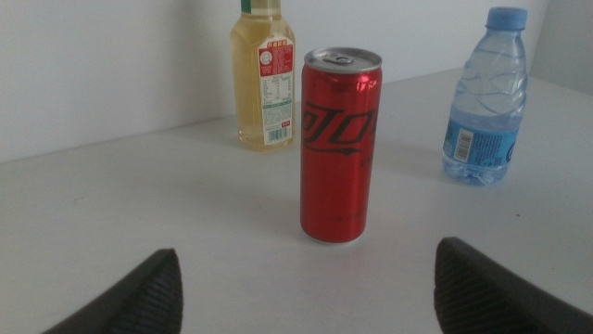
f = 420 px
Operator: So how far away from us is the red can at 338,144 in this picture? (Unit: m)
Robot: roughly 0.293 m
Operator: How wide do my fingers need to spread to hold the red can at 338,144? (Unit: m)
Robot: roughly 0.054 m
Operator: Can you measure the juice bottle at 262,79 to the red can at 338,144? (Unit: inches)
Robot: roughly 7.2 in
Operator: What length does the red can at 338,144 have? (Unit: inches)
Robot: roughly 6.0 in
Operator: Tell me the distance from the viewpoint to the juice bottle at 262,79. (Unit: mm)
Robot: roughly 445 mm
